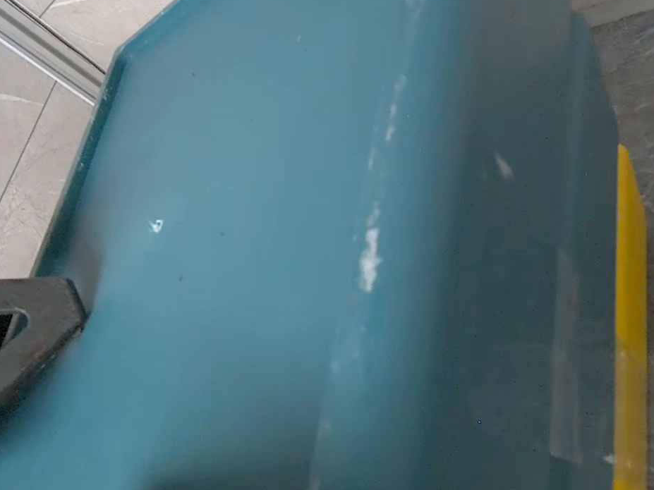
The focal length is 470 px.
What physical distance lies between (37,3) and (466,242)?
2.153ft

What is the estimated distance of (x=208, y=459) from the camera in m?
0.10

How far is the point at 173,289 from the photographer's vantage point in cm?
12.8

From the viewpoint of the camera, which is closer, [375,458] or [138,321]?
[375,458]

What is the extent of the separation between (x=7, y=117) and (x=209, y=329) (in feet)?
2.16

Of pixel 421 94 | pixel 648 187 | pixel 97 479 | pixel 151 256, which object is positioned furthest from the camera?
pixel 648 187

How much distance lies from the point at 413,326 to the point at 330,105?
0.187 feet

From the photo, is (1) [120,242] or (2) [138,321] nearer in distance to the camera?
(2) [138,321]

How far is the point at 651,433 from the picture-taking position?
223mm

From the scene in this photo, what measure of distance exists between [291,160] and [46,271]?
0.14 m

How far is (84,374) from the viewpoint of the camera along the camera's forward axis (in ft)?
0.48

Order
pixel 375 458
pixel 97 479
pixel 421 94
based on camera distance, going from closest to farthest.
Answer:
pixel 375 458 → pixel 421 94 → pixel 97 479

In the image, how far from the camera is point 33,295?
5.97 inches

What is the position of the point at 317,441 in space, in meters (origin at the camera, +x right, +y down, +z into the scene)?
(-0.002, 0.029, 0.072)

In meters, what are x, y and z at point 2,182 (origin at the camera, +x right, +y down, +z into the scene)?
(-0.416, -0.071, 0.611)

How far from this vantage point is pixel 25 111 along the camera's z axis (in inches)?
24.96

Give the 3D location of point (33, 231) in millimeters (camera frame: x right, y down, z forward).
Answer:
(-392, -14, 632)

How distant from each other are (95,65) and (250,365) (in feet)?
2.19

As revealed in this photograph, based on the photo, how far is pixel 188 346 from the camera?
0.374 ft

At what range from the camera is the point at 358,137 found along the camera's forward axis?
98mm

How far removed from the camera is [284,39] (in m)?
0.13

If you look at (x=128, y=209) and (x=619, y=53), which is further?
(x=619, y=53)

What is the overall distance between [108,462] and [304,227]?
0.08 meters
